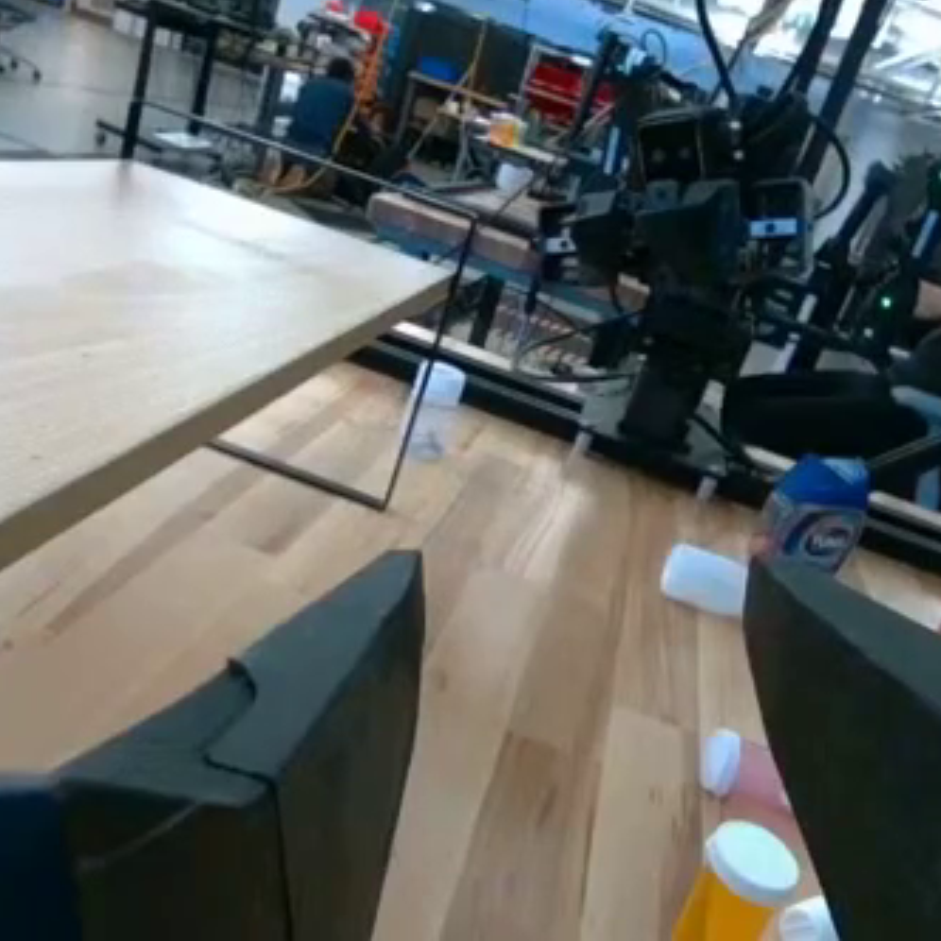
If a depth cutoff kept only the closer of the white cap @ (755,868) and the pink bottle @ (735,761), would the white cap @ (755,868) be kept? Answer in JSON.
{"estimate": "yes"}

For a person standing where the camera is and facing the same way, which hand, left or right, is nearer to the white cap @ (755,868)? Answer in JSON.
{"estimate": "right"}

From the camera's view, which way should the gripper move to get away from the white cap @ (755,868): left or right? Answer in JSON.
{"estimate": "left"}

If the image were cropped to keep only x < width / 2, would the pink bottle @ (735,761) be cut out? Answer in JSON.
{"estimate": "yes"}

